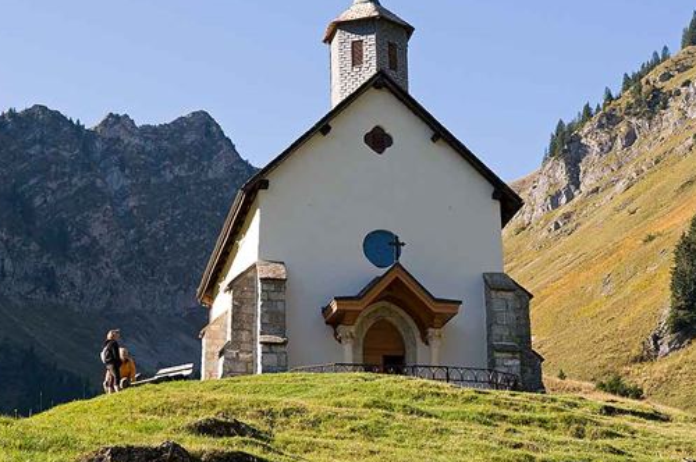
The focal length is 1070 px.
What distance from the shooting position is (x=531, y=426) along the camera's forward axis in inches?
932

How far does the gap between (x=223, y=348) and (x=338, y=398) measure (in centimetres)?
930

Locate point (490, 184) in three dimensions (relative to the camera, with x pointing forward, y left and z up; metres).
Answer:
(37.27, -4.97, 1.63)

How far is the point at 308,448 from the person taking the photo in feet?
62.4

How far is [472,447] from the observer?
2023 centimetres

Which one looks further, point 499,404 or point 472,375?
point 472,375

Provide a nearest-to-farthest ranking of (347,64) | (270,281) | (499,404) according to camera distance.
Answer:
(499,404)
(270,281)
(347,64)

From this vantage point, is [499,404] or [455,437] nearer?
[455,437]

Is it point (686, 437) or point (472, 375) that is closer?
point (686, 437)

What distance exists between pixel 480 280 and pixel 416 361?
3.68 metres

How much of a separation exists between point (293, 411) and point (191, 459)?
7175 millimetres

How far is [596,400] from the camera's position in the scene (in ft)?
104

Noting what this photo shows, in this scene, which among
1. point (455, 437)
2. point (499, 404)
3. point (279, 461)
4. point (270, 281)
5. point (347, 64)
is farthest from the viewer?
point (347, 64)

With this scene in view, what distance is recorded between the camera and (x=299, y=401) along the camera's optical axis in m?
23.8

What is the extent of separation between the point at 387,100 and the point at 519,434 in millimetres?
17277

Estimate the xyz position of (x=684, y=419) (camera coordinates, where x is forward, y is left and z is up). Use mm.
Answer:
(28770, -9128, -5120)

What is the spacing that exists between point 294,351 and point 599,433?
1290 centimetres

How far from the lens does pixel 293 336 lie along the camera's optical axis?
112ft

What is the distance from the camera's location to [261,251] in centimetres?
3477

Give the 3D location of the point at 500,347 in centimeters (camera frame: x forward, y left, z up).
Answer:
(3484, -498, -380)

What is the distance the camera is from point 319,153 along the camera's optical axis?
36042 mm

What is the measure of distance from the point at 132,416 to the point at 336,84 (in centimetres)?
2173

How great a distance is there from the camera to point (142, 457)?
1536 centimetres
